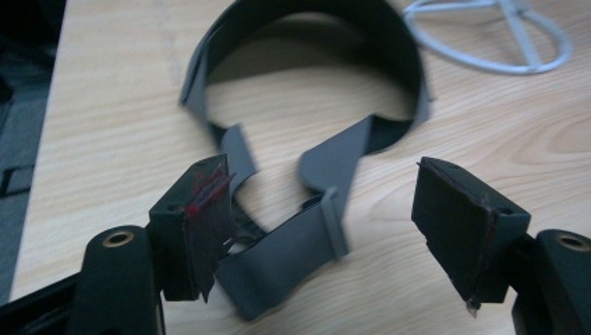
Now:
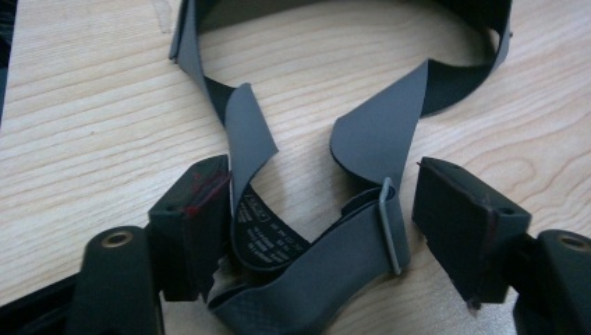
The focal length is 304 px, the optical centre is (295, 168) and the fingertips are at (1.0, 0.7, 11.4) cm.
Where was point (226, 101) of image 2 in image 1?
[222, 135]
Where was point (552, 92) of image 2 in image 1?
[463, 141]
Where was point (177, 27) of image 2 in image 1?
[188, 78]
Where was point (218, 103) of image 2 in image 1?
[216, 137]
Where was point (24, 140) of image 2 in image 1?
[58, 158]
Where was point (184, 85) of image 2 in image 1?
[189, 124]
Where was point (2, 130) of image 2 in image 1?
[40, 151]
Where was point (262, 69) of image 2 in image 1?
[251, 114]
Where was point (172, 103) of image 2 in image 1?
[178, 136]
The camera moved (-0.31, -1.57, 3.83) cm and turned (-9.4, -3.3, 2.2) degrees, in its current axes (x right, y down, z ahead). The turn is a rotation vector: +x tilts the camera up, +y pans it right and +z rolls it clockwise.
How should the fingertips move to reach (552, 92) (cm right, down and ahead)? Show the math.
Match in image 1: (463, 141)
Lens distortion: small
Without the rotation = (463, 141) rotated by (9.4, 3.3, -2.2) degrees = (490, 80)
Parallax in x = 490 − 552 = -62 px
Pixels from centre = 490 − 295 = 195 px
Depth = (focal length × move right − pixels from centre × move ahead) / parallax = (304 × (-0.31) − 195 × 3.83) / (-62) = (-94.24 − 746.85) / (-62) = -841.09 / (-62) = 13.6 cm
Right of the camera = (x − centre x) × depth / focal length = (552 − 295) × 13.6 / 304 = 11.5 cm
Down from the camera = (y − centre y) × depth / focal length = (92 − 168) × 13.6 / 304 = -3.4 cm
Offset = (right, down, depth) − fingertips = (11.5, -3.4, 13.6) − (1.0, 0.7, 11.4) = (10.5, -4.1, 2.2) cm
Would the fingertips close on that exact spot? no
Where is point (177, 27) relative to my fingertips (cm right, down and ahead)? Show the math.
Match in image 1: (188, 78)
Lens distortion: small
Without the rotation = (188, 78) rotated by (9.4, 3.3, -2.2) degrees = (197, 27)
Parallax in x = 197 − 177 = 20 px
Pixels from centre = 197 − 295 = -98 px
Depth = (focal length × move right − pixels from centre × move ahead) / parallax = (304 × (-0.31) − (-98) × 3.83) / 20 = (-94.24 − (-375.34)) / 20 = 281.1 / 20 = 14.1 cm
Right of the camera = (x − centre x) × depth / focal length = (177 − 295) × 14.1 / 304 = -5.5 cm
Down from the camera = (y − centre y) × depth / focal length = (27 − 168) × 14.1 / 304 = -6.5 cm
Offset = (right, down, depth) − fingertips = (-5.5, -6.5, 14.1) − (1.0, 0.7, 11.4) = (-6.5, -7.2, 2.7) cm
Would the fingertips close on that exact spot? no
